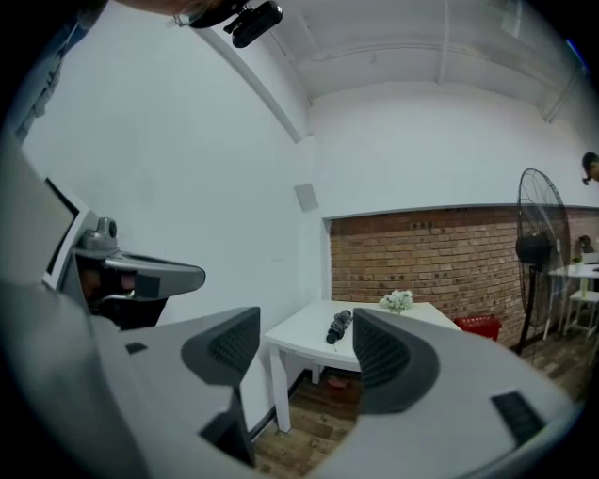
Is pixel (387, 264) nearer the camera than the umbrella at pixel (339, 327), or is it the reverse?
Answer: the umbrella at pixel (339, 327)
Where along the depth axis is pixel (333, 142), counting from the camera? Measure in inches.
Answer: 47.9 inches
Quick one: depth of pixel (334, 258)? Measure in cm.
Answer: 123.0 centimeters
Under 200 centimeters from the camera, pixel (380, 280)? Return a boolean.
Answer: true
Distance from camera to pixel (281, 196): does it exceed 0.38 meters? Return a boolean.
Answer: true
